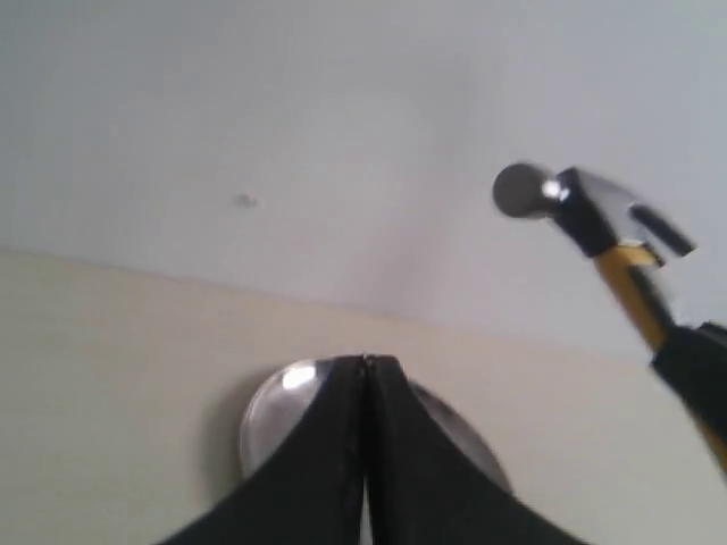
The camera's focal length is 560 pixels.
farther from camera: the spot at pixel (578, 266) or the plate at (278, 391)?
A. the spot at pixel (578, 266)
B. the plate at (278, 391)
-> A
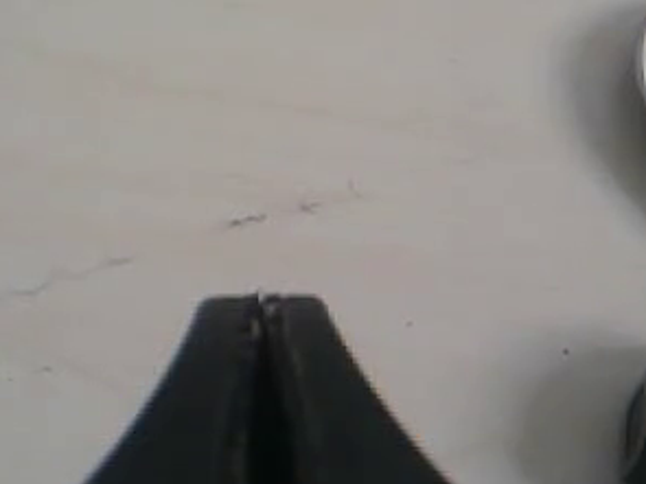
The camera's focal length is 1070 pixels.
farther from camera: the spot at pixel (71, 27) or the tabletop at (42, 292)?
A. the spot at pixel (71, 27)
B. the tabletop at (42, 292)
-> A
